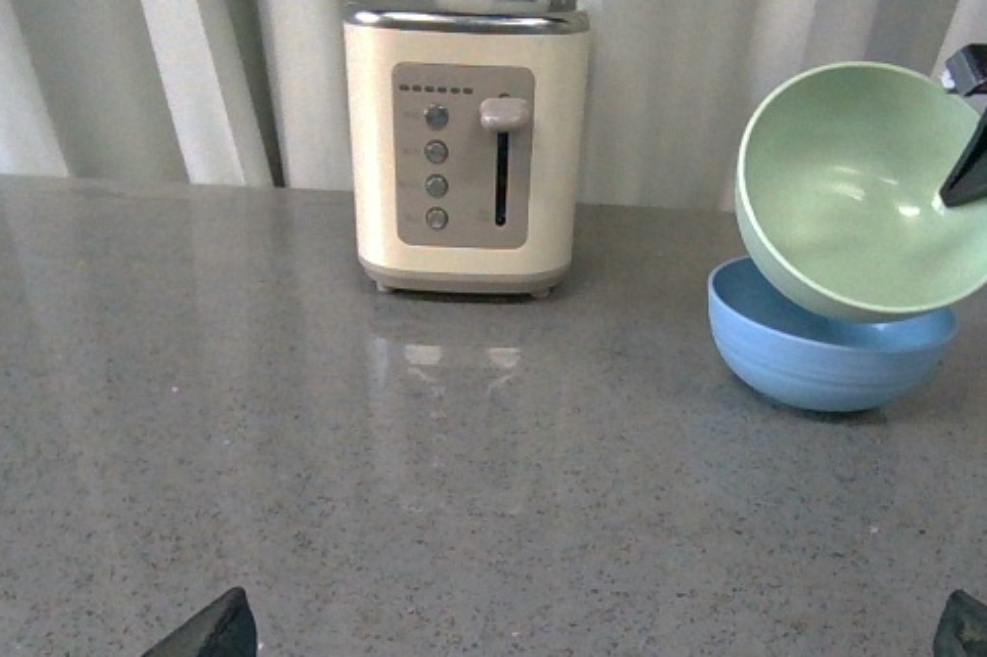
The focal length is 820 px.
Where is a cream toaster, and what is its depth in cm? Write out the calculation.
Pixel: (463, 142)
Opposite edges: (350, 134), (581, 140)
Size in the image = sqrt((581 - 350)**2 + (140 - 134)**2) = 231 px
True size ~ 14.4 cm
Distance from the camera = focal length * true size / size in the image = 820 * 14.4 / 231 = 51.1 cm
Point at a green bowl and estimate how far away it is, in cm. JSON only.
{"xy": [871, 191], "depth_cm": 46.5}
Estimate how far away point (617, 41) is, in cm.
69.4
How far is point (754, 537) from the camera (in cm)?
36.4
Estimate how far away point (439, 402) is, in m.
0.454
